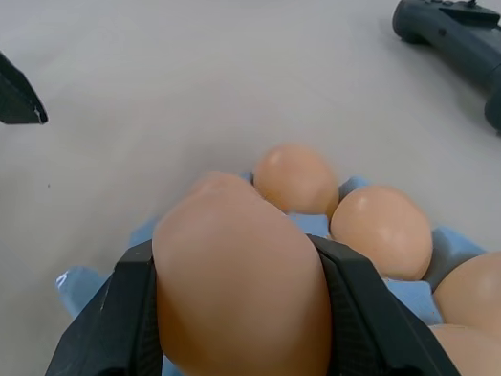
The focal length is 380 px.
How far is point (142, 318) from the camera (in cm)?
6.2
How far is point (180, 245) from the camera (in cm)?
7.5
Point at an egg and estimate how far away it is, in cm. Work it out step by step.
Position in the image: (376, 220)
Edge pixels: (344, 198), (430, 261)
Span in pixels = √((430 - 344)² + (261 - 198)²) = 107 px
True span ≈ 4.4 cm
Depth = focal length · true span / span in pixels = 380 · 4.4 / 107 = 15.6 cm
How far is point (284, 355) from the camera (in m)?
0.069
